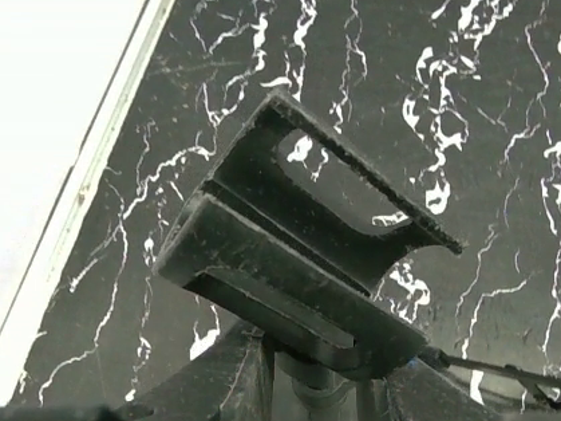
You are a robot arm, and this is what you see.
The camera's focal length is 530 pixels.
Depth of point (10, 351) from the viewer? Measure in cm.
I'd estimate 35.0 cm.
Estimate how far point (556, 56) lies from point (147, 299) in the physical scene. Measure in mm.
371 mm
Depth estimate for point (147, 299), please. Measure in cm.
Maybe 35.9 cm.
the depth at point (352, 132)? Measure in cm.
40.3 cm.
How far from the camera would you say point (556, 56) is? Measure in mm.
420 mm or so.
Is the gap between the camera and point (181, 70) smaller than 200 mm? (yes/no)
No
